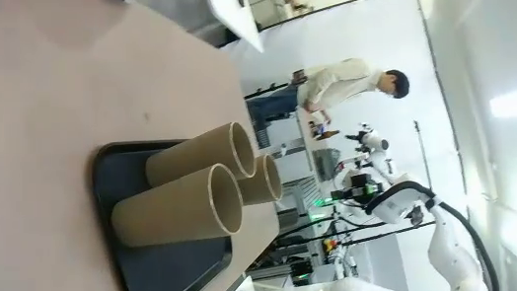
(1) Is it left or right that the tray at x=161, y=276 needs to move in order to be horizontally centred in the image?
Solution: right
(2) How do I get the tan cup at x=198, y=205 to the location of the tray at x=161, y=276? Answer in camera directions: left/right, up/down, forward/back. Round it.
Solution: left: 9 cm, down: 11 cm, forward: 15 cm
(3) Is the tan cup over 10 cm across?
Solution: no
